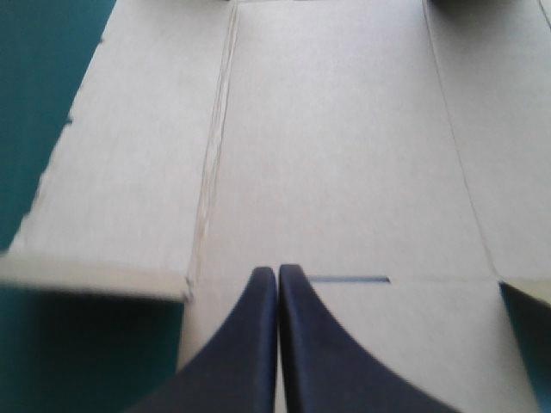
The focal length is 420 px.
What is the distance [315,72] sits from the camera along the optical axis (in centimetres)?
34.2

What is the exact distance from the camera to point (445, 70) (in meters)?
0.349

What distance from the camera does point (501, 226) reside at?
26.8cm

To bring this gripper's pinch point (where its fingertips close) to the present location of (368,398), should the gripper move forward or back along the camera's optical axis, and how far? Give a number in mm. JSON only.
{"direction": "back", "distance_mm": 60}

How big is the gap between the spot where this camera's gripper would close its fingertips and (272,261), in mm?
137

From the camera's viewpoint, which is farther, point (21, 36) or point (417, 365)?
point (21, 36)

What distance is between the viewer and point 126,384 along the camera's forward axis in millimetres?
227

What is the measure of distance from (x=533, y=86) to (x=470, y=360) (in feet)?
0.721

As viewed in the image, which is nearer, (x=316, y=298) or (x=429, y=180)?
(x=316, y=298)

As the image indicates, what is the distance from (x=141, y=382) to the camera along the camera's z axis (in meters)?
0.227

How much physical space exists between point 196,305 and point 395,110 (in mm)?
194

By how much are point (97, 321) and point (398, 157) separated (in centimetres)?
21.4

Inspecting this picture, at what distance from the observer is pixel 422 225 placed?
0.853 feet

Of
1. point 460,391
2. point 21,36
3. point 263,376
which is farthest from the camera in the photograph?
point 21,36

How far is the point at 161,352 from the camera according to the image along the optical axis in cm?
23.6

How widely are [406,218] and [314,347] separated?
0.198 meters

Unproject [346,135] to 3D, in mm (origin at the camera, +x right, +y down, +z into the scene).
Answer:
(52, -35, 298)

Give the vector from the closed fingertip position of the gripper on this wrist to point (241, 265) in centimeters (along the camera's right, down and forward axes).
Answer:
(-2.0, 1.7, 13.5)

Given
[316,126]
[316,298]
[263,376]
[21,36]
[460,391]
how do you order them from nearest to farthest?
1. [263,376]
2. [316,298]
3. [460,391]
4. [316,126]
5. [21,36]

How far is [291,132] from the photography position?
30.4 centimetres

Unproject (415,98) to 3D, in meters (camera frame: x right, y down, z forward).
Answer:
(0.107, -0.065, 0.320)

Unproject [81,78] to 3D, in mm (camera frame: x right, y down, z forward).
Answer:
(-170, -95, 383)

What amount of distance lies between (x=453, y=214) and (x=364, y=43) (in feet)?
0.602

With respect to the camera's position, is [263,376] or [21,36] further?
[21,36]

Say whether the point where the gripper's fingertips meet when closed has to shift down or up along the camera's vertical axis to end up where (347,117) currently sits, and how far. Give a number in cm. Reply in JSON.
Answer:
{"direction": "up", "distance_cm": 8.1}

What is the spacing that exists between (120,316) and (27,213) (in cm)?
10.9

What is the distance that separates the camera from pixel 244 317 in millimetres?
88
